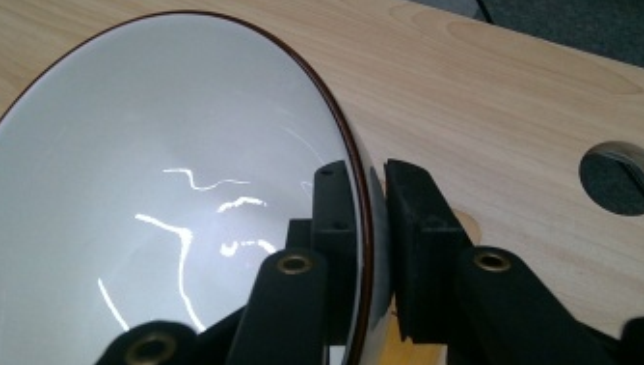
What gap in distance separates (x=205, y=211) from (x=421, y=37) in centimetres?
21.7

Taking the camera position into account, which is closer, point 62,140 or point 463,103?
point 62,140

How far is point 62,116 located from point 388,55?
0.732 feet

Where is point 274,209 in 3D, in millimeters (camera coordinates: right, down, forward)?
(-20, 11, 178)

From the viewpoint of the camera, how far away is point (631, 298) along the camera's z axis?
23.3 cm

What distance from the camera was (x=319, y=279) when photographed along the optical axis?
68 mm

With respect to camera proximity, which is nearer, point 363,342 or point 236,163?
point 363,342

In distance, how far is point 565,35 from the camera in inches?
38.89

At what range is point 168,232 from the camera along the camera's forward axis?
188mm

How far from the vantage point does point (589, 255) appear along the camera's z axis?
9.60 inches

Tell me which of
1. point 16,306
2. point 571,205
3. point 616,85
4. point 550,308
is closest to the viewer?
point 550,308

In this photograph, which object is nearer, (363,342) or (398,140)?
(363,342)

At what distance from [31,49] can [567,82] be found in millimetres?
439

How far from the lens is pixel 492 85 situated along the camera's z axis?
11.44 inches

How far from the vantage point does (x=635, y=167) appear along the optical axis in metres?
0.27

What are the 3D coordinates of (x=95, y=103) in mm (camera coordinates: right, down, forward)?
(-88, -31, 164)

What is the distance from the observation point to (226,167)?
181 mm

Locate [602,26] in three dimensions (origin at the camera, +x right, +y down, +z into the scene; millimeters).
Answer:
(686, -382, 982)

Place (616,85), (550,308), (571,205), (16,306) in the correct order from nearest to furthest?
(550,308) < (16,306) < (571,205) < (616,85)

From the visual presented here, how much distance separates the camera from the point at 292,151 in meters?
0.17

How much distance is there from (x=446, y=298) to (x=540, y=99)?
0.829 ft

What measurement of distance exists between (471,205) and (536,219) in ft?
0.13

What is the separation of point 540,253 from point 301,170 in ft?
0.55
